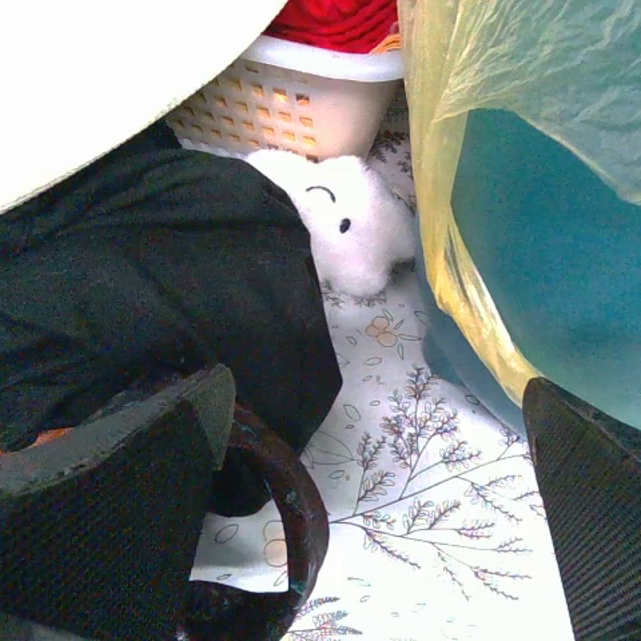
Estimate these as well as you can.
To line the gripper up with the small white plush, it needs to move 1.2 cm left.
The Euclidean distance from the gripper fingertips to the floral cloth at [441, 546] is 9.9 cm.
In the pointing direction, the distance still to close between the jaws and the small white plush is 11.2 cm.
